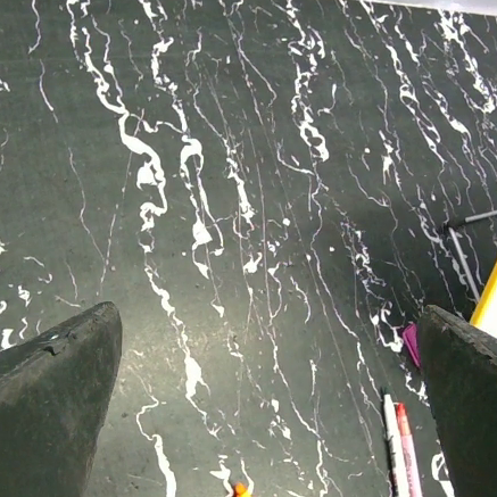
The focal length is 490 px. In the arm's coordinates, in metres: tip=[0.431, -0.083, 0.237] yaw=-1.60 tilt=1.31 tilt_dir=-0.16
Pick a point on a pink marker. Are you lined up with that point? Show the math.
Pink marker: pixel (399, 407)
Where the gripper would land if it went straight down: (127, 392)
Gap right in the image ≈ 0.225 m
Gap up in the image ≈ 0.001 m
Image right, in the arm's axes = (cos(yaw), sin(yaw)) = (cos(-1.60), sin(-1.60)) = (-0.029, -1.000)
Image up, in the arm's axes = (-sin(yaw), cos(yaw)) = (1.000, -0.029)
Move = gap right · image right + gap up · image up = 0.225 · (-0.029, -1.000) + 0.001 · (1.000, -0.029) = (-0.006, -0.225) m
Goal = tip + move = (0.431, -0.083) + (-0.006, -0.225) = (0.425, -0.308) m
Length of the move = √((-0.006)² + (-0.225)²) = 0.225 m
Lined up (within 0.02 m)? 0.225 ≥ 0.02, so no
